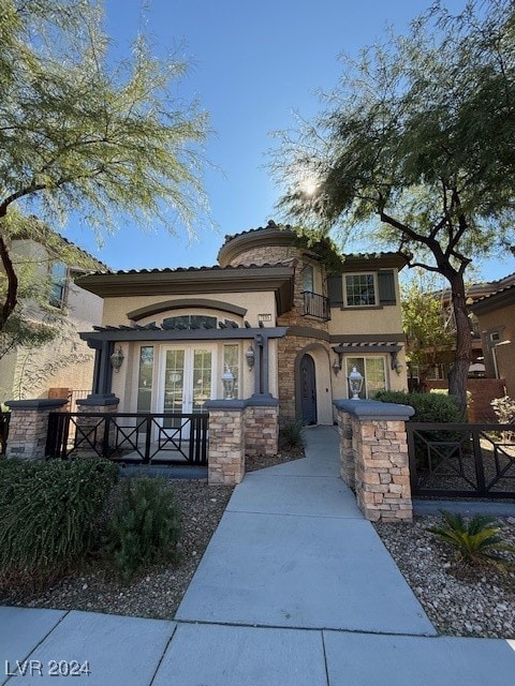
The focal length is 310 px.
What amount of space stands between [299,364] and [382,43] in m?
8.19

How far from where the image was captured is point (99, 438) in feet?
23.4

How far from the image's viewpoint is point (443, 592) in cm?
267

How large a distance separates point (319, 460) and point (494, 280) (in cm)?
1713

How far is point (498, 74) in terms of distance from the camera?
4938 mm

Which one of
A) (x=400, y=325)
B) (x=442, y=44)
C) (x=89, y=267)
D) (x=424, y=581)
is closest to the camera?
(x=424, y=581)

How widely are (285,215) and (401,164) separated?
3463 mm

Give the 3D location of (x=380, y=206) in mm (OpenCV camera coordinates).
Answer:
(3092, -3443, 7922)

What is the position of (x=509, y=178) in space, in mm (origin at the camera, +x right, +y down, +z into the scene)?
(4556, -2982, 5699)

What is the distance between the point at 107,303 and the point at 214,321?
2.89 meters

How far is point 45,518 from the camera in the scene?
278 centimetres

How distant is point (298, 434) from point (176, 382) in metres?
3.34

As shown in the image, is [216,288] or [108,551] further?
[216,288]

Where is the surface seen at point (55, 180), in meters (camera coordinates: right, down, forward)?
(-3.20, -2.57, 4.98)

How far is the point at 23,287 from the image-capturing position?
737 cm

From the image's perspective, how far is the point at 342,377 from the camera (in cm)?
1184

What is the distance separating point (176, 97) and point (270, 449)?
268 inches

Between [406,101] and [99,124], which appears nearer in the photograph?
[99,124]

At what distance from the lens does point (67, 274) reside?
435 inches

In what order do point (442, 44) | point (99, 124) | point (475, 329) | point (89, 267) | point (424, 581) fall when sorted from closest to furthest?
1. point (424, 581)
2. point (99, 124)
3. point (442, 44)
4. point (89, 267)
5. point (475, 329)

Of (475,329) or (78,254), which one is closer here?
(78,254)

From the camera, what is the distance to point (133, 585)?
2.77 meters

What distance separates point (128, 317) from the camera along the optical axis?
8242mm
